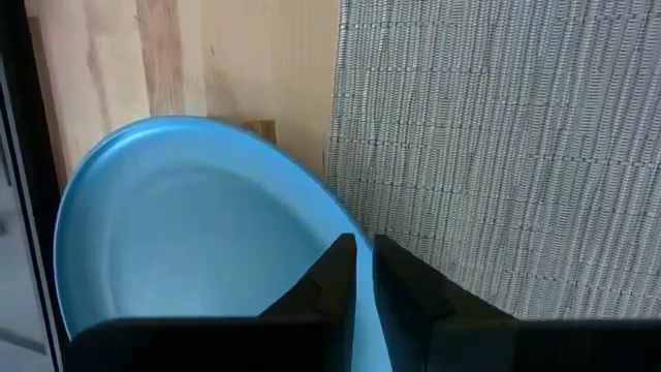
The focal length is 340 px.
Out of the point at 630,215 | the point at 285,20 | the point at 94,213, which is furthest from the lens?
the point at 94,213

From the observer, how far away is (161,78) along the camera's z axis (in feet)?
0.699

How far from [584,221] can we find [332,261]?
126 millimetres

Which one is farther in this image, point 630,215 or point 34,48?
point 34,48

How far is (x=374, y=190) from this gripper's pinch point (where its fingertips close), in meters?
0.070

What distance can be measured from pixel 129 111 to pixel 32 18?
4.37 inches

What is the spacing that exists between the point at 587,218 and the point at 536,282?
3.6cm

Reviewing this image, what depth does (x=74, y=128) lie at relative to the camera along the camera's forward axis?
25.1cm

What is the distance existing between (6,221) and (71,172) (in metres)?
0.079

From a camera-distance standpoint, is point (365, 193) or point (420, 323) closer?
point (420, 323)

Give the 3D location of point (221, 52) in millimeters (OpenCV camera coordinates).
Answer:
(-65, -80, 194)

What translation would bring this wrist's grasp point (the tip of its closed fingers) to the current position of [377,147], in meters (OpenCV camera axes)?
(0.013, -0.041, 0.062)

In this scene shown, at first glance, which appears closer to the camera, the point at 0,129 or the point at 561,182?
the point at 561,182

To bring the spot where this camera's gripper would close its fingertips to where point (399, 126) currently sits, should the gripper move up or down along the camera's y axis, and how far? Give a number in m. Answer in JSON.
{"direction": "up", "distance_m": 0.050}

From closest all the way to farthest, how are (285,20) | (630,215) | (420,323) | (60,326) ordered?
(420,323) → (630,215) → (285,20) → (60,326)

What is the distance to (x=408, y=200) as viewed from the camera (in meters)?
0.171

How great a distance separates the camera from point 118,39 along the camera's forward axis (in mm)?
220

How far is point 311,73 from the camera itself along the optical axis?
17.7 centimetres

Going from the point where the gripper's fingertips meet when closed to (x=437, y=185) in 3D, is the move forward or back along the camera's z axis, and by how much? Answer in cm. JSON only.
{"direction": "forward", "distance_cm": 5.5}

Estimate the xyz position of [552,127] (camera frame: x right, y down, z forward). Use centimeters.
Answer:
(9.4, -2.7, 14.3)

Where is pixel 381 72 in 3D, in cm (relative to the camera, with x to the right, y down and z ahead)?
(2.4, -5.8, 16.4)

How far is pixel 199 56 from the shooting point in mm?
200

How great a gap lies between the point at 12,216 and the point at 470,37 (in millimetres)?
356

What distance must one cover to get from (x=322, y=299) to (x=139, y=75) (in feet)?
0.728

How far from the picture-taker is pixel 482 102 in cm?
15.0

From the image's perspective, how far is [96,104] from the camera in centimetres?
23.8

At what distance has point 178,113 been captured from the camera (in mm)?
213
